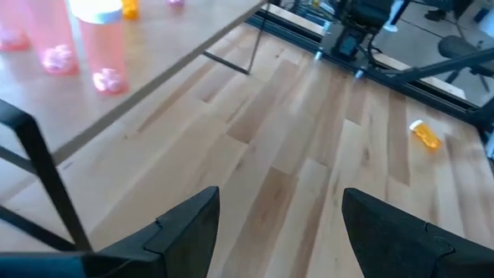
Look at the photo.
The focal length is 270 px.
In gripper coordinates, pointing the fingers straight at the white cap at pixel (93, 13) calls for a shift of 0.11 metres left and 0.08 metres up.
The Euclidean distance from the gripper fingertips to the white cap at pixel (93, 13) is 0.16 metres.
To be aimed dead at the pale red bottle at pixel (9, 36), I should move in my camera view up.
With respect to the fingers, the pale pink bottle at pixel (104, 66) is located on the left.
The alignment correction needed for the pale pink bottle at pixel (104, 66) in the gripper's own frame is 0.12 metres left and 0.05 metres up.
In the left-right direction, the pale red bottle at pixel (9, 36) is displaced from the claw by 0.19 metres left.
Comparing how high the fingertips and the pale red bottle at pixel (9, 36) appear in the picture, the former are lower.
